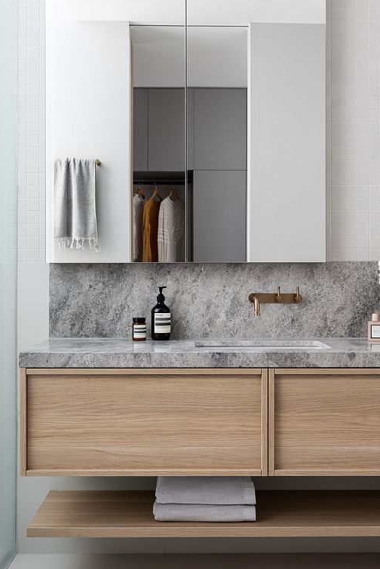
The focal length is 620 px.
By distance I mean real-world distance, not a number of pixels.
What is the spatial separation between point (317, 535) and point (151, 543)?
29.0 inches

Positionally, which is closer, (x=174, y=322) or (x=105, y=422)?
(x=105, y=422)

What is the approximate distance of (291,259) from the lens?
2.40 metres

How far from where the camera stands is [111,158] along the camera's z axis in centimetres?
238

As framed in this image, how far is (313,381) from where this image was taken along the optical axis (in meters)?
1.99

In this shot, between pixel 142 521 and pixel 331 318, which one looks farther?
pixel 331 318

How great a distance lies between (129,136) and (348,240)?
37.5 inches

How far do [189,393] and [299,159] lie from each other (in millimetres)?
1023

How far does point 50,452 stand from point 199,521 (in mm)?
541

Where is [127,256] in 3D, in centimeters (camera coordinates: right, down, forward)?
(-24, -11, 239)

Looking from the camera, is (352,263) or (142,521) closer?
(142,521)

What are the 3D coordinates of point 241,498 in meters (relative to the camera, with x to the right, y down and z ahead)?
(0.17, 0.71, 2.04)

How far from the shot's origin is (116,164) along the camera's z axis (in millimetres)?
2382

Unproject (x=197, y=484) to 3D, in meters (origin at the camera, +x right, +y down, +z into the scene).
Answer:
(0.03, 0.67, 2.07)

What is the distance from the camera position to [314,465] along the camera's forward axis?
198 cm

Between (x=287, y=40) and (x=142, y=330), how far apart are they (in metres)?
1.25

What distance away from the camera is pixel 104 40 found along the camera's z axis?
2.36 metres

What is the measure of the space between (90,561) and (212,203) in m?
1.45

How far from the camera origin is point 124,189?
2378 millimetres

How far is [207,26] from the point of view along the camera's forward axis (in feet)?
7.80

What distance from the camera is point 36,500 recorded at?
2.44 m
